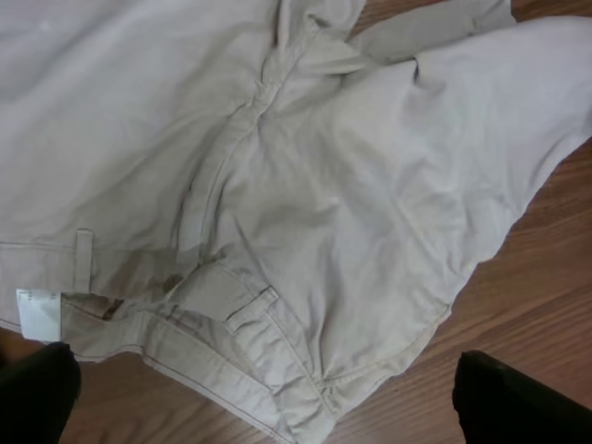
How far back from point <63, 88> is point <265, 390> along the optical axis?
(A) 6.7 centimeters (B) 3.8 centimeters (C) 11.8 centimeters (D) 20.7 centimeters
A
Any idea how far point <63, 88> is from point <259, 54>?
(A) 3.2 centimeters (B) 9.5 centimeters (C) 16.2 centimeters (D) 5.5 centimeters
C
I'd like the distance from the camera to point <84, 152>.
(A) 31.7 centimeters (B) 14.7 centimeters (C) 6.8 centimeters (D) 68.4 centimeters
A
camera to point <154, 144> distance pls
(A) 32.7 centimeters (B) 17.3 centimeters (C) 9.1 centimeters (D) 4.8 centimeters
A
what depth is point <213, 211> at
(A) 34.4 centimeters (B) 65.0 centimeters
A
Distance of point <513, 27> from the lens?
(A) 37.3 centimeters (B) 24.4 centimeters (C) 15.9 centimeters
A
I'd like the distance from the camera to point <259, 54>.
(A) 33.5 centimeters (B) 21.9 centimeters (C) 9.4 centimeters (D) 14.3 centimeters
A
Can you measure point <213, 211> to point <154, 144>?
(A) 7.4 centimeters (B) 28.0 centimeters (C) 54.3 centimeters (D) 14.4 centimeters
A
